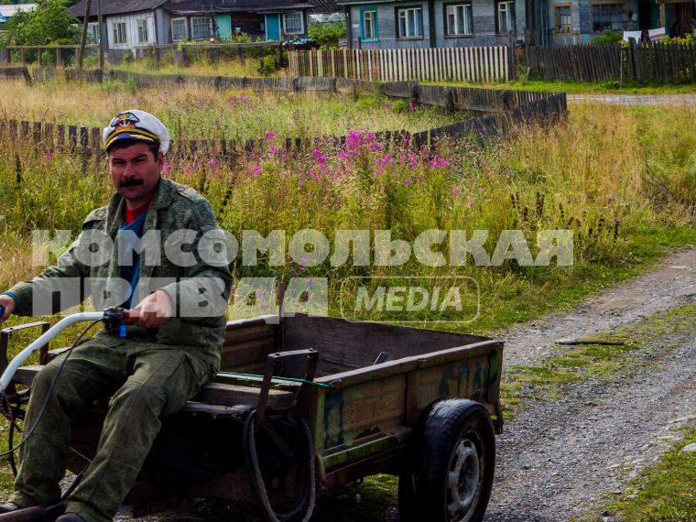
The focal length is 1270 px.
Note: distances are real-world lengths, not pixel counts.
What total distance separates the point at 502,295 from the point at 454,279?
50 centimetres

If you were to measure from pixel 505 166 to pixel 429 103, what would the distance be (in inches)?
373

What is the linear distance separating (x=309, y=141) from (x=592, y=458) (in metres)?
8.50

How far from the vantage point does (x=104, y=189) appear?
12.7 m

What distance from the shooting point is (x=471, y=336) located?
7.47m

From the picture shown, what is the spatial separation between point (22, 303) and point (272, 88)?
86.1ft

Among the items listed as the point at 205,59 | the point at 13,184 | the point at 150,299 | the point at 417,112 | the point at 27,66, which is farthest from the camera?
the point at 205,59

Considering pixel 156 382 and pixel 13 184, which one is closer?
pixel 156 382

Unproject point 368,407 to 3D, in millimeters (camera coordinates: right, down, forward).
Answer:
(92, 691, 6024)

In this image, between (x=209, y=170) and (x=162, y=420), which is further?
(x=209, y=170)

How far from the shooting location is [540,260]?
46.3 ft

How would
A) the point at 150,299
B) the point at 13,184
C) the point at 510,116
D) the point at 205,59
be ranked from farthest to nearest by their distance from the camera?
the point at 205,59
the point at 510,116
the point at 13,184
the point at 150,299

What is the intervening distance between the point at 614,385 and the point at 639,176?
29.8 ft

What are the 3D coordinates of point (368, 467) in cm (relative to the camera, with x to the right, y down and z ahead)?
(9, 99, 613)

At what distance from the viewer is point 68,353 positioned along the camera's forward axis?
5.50 metres

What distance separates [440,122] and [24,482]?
19.0m

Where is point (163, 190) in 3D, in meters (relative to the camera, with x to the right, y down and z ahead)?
(-0.85, -0.33, 5.84)

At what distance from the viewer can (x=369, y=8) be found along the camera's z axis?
61756 mm

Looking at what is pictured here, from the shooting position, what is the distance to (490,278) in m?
13.4

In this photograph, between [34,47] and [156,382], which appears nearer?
[156,382]

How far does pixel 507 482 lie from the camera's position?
757 cm

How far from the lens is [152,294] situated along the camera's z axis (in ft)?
17.0

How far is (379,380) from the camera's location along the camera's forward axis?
6.07 meters
